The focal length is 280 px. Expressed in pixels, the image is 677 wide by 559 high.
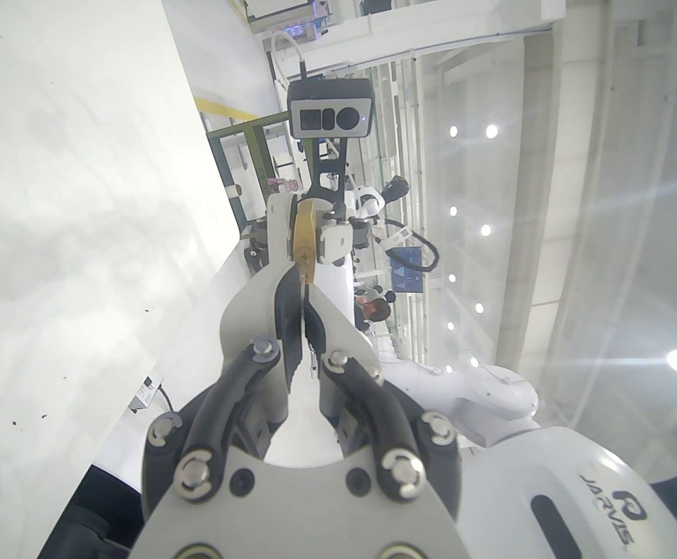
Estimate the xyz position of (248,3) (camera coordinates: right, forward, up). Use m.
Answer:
(-1.222, 3.559, 3.809)

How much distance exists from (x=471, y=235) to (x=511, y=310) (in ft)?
4.651

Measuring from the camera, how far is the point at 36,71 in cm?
19.6

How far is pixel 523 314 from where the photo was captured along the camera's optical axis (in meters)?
4.580

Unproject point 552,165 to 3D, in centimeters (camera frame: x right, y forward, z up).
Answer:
(256.1, 344.2, 135.8)

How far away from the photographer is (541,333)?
4.564 meters

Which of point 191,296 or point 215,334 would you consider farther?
point 215,334

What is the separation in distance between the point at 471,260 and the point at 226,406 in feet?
18.290

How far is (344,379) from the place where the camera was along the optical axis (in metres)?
0.088

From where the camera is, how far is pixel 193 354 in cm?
137.0

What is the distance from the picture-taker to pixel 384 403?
0.258 feet

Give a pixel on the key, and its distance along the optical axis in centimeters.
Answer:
(305,251), 15.3 centimeters

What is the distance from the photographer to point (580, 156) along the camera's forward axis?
3.293 metres

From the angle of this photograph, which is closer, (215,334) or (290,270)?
(290,270)

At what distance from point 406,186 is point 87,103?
96.85 inches

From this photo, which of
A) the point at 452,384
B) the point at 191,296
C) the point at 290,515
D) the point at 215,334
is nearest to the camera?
the point at 290,515

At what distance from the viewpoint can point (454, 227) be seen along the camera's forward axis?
5.111 m

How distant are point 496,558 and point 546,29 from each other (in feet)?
15.122
